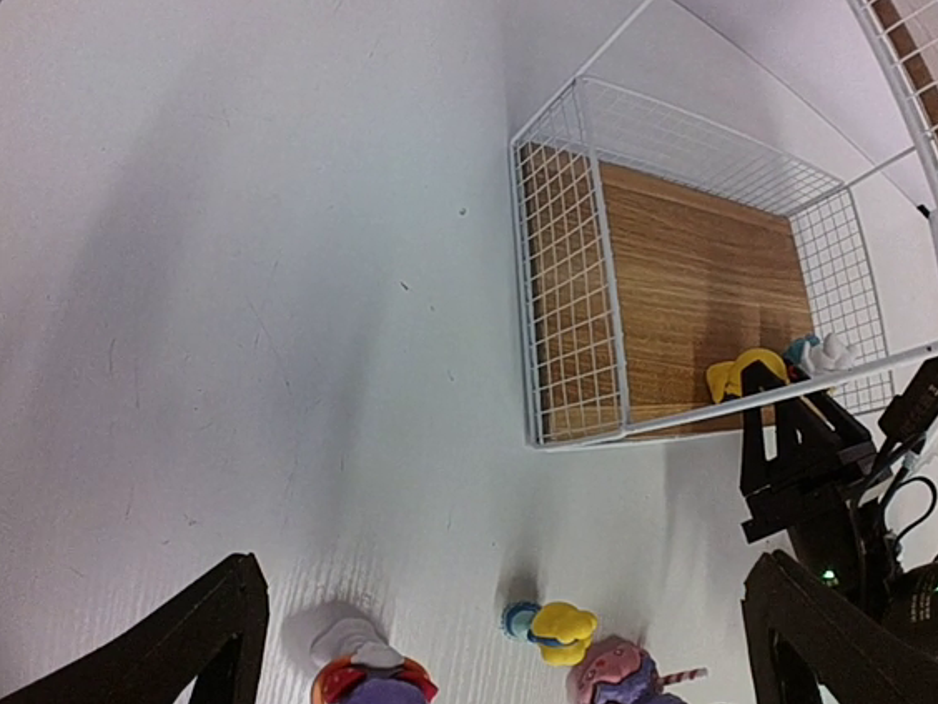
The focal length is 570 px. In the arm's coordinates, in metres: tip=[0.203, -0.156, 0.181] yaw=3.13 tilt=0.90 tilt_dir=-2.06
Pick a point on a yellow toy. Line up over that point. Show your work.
Yellow toy: at (725, 375)
Where the gripper would land: (313, 521)
Offset right in the image ≈ 0.251 m
Offset up in the image ≈ 0.089 m
Image right, in the arm's axes = (cos(yaw), sin(yaw)) = (cos(3.13), sin(3.13)) = (-1.000, 0.012)
Image up, in the arm's axes = (-sin(yaw), cos(yaw)) = (-0.012, -1.000)
Move = offset right × image right + offset up × image up = 0.251 × (-1.000, 0.012) + 0.089 × (-0.012, -1.000) = (-0.252, -0.086) m
Goal = tip + move = (0.203, -0.156) + (-0.252, -0.086) = (-0.049, -0.242) m
Distance to move = √((-0.252)² + (-0.086)²) = 0.266 m
Already lined up (within 0.02 m)? 0.266 ≥ 0.02, so no
